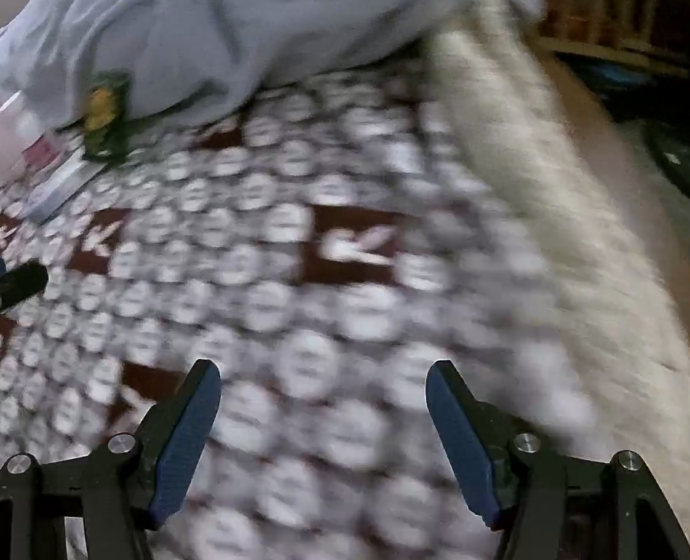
Q1. Between the point at 334,331 and the point at 188,148, what's closest to the camera?
A1. point at 334,331

Q2. The point at 16,235 is how far from the camera in millimetres? Roughly is fine. Digits only.
A2. 288

Q3. Of the point at 566,469 and the point at 390,192, which is a longer way from the camera?
A3. point at 390,192

Q4. Which of the point at 331,321 and the point at 260,202 is at the front, depth-wise?
A4. point at 331,321

Q5. How distant is the point at 390,192 from the point at 334,331 in millimetres? Roughly is fine. Digits only.
A5. 93

